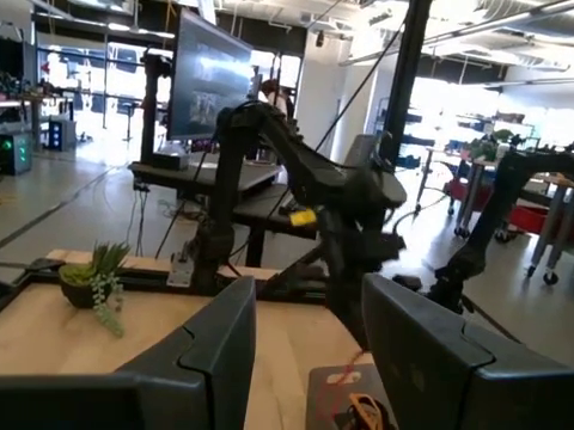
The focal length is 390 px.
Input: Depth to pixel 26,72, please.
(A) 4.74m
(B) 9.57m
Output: (A)
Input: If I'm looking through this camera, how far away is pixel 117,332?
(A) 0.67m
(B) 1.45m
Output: (A)
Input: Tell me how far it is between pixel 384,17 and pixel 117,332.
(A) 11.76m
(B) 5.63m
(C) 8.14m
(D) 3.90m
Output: (B)
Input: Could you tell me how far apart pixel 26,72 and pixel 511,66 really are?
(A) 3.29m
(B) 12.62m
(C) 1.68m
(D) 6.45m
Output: (D)
